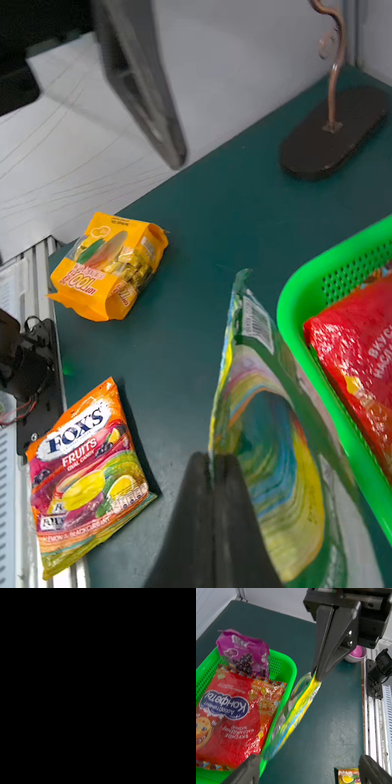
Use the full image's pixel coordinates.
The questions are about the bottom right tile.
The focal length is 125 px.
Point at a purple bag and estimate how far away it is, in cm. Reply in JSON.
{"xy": [243, 650], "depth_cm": 36.1}
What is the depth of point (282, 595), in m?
0.663
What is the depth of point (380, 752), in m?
0.440
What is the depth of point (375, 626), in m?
0.144
